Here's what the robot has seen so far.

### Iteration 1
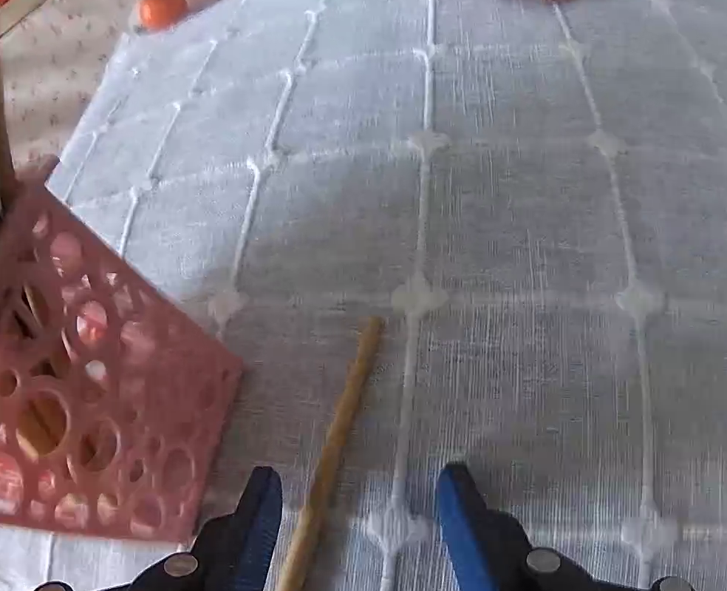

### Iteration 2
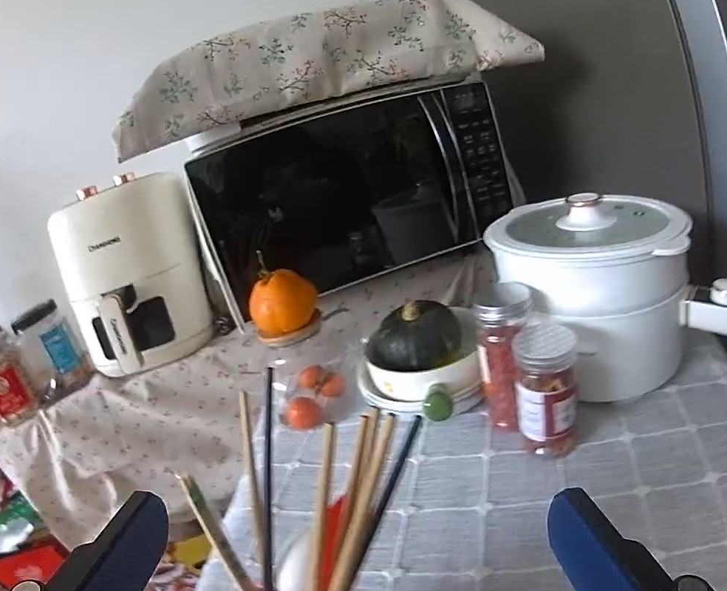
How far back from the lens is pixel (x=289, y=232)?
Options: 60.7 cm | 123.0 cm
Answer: 60.7 cm
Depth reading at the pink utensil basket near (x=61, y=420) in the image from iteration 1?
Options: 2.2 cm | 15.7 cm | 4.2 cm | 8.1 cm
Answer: 8.1 cm
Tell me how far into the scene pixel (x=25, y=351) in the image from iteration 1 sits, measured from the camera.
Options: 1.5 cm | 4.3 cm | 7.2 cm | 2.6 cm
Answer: 7.2 cm
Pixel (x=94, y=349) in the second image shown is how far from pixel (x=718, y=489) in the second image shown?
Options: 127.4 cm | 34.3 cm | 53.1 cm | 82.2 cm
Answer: 82.2 cm
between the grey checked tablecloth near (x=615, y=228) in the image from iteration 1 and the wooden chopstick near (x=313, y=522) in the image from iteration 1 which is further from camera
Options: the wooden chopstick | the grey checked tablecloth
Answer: the grey checked tablecloth
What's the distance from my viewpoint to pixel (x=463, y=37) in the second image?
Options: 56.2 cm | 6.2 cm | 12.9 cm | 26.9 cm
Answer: 56.2 cm
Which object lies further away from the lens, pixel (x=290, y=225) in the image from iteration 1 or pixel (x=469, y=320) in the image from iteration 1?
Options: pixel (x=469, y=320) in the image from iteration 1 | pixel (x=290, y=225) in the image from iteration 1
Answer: pixel (x=290, y=225) in the image from iteration 1
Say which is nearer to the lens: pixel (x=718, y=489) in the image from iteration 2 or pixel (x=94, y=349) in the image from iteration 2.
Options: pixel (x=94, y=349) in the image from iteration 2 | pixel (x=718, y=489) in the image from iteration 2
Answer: pixel (x=718, y=489) in the image from iteration 2
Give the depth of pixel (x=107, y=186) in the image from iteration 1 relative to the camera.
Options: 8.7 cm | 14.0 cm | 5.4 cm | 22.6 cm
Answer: 22.6 cm
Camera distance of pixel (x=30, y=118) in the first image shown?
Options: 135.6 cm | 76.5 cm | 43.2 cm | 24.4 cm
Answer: 43.2 cm
